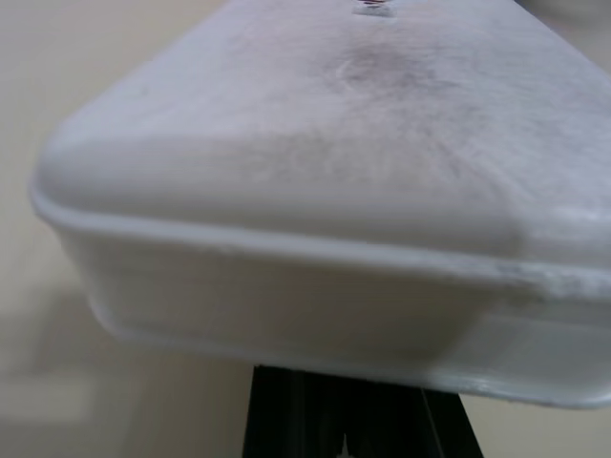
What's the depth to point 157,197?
2.1 in

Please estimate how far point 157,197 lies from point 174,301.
0.8 in

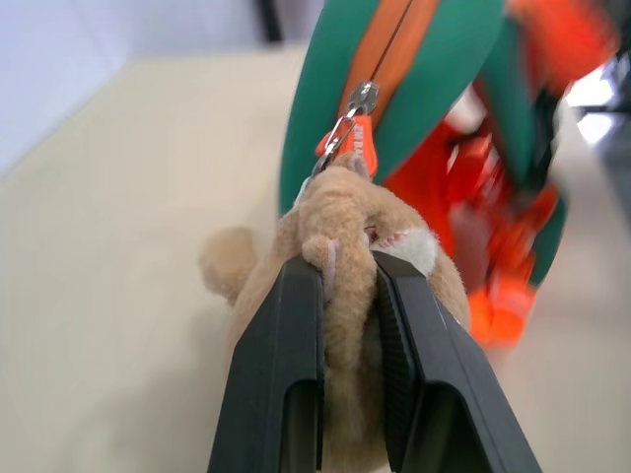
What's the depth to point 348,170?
4.2 in

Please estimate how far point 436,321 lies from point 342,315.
0.8 in

